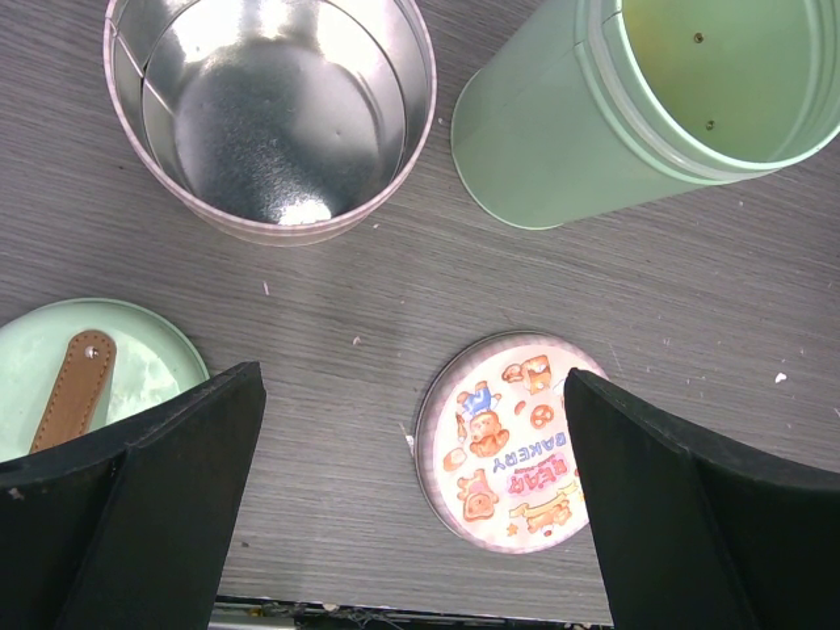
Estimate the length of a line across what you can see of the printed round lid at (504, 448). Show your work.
True size: about 12.9 cm
Endpoints: (493, 550), (518, 333)
Size in the image = sqrt((518 - 493)^2 + (550 - 333)^2) = 218 px
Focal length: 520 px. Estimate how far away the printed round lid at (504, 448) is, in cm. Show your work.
Distance from the camera = focal length * true size / size in the image = 520 * 12.9 / 218 = 30.8 cm
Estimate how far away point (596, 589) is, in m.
0.340
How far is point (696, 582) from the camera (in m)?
0.080
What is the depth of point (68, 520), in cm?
6.6
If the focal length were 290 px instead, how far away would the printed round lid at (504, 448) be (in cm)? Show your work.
Distance from the camera = focal length * true size / size in the image = 290 * 12.9 / 218 = 17.2 cm
